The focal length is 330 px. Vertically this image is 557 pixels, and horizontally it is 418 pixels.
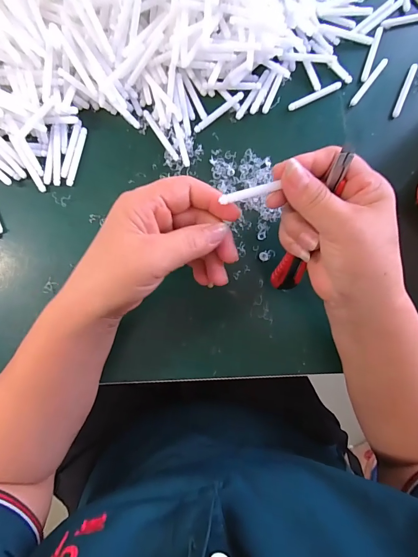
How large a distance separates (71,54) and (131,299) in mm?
245

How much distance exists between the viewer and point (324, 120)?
1.111ft

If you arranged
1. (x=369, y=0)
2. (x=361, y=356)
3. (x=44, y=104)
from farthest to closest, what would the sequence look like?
1. (x=369, y=0)
2. (x=44, y=104)
3. (x=361, y=356)

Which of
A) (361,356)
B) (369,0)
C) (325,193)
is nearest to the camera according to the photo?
(325,193)

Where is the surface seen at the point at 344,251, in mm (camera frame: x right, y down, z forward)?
(90, -18, 217)

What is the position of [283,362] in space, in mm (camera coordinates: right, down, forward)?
(74, 85, 327)

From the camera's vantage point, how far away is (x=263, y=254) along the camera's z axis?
1.078 ft

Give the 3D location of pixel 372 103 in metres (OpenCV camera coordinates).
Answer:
(0.168, -0.180, 0.336)

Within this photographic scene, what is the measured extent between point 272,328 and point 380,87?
0.27 m

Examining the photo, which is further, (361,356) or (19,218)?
(19,218)

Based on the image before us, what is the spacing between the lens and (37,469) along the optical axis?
28.3cm

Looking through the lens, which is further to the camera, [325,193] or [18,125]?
[18,125]

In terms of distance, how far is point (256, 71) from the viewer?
0.33 m

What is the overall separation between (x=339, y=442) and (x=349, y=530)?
27.3 centimetres

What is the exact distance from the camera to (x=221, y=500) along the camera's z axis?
222mm

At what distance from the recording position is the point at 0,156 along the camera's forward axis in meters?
0.32

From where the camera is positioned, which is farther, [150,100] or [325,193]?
[150,100]

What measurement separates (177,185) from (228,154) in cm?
12.9

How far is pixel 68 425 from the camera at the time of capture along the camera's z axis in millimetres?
292

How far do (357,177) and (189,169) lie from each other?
0.547 ft

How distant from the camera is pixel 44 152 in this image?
12.66 inches

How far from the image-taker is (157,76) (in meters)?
0.32

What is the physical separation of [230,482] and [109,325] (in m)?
0.15
